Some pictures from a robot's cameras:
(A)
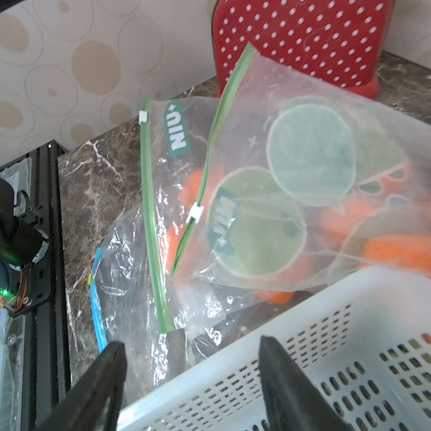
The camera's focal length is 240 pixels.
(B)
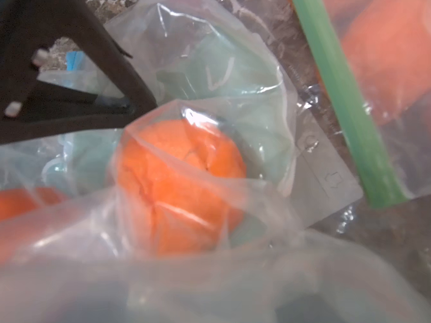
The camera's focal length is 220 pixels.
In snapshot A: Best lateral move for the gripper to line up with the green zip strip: left.
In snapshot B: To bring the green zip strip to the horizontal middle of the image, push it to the left.
